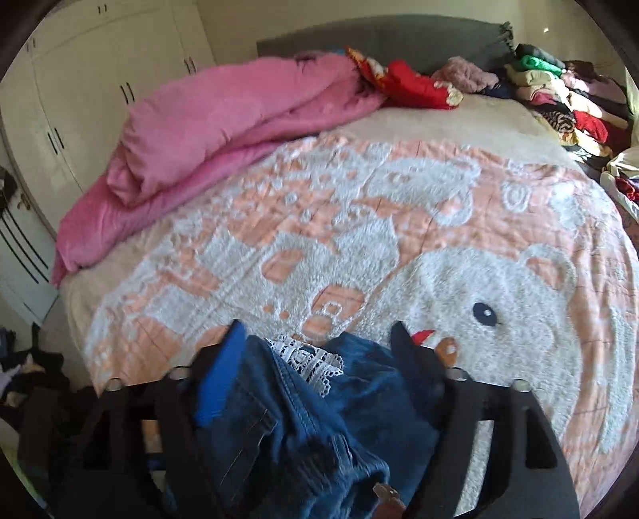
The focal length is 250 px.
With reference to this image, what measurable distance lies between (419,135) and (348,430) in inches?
25.54

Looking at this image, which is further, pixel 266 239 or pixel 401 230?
pixel 266 239

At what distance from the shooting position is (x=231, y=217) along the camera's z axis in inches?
15.45

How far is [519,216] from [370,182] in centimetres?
25.6

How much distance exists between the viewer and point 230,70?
1.312ft

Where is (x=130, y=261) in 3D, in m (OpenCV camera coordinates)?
(-0.404, -0.003, 0.421)

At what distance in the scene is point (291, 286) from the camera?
27.2 centimetres

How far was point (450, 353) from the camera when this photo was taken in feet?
0.60

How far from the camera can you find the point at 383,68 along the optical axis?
0.79 metres

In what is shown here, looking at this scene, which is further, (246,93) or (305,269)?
(246,93)

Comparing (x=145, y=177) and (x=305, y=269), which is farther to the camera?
(x=145, y=177)

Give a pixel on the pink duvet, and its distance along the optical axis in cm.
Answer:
(224, 120), 42.1 cm

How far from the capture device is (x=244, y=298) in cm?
27.5

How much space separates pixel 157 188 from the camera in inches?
16.30

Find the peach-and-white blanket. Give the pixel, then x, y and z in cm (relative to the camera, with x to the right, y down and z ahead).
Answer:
(360, 240), at (5.2, -2.8, 29.8)

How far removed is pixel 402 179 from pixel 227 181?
41.5cm

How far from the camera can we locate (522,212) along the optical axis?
0.27m

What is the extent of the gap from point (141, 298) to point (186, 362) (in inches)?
6.81

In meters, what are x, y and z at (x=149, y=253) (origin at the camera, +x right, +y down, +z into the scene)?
(-0.338, -0.019, 0.414)
